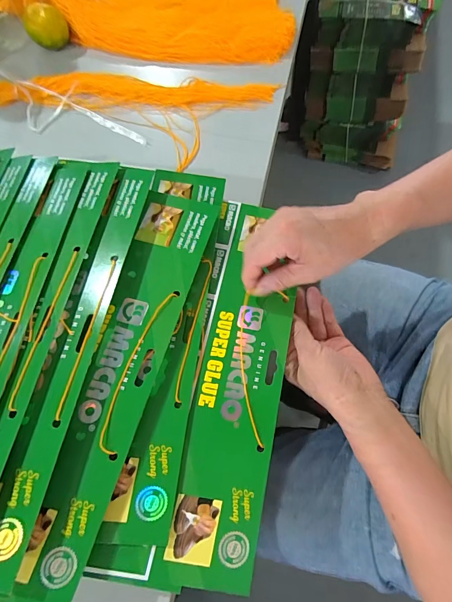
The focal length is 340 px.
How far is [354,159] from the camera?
1.348 meters

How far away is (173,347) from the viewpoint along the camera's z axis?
1.076 feet

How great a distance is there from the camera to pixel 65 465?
0.930 feet

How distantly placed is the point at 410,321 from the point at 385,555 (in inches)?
10.90

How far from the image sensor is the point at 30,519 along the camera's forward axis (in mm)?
258

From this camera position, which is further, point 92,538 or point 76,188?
point 76,188

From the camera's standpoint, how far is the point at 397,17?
96.7 centimetres

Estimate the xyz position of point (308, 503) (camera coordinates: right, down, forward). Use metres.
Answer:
(0.102, 0.244, 0.384)

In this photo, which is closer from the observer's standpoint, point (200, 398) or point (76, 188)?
point (200, 398)

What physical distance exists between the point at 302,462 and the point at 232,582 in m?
0.185

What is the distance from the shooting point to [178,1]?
60.2cm

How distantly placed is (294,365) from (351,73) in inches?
45.40

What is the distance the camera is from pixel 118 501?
0.280 m

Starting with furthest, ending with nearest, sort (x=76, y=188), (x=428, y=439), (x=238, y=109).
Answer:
1. (x=238, y=109)
2. (x=76, y=188)
3. (x=428, y=439)

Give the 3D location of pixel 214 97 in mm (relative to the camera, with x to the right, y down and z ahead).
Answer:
(-10, -298, 512)

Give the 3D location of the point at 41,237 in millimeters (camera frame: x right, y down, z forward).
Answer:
(-170, -58, 350)

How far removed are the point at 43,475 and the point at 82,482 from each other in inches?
1.13

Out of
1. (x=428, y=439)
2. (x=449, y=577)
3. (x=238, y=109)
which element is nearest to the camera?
(x=449, y=577)

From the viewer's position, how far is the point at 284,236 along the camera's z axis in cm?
28.6

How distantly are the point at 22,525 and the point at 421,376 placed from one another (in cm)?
39.7

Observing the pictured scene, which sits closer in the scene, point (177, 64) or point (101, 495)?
point (101, 495)

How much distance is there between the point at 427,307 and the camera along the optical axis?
1.387 ft

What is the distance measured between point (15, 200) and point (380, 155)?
134.2cm
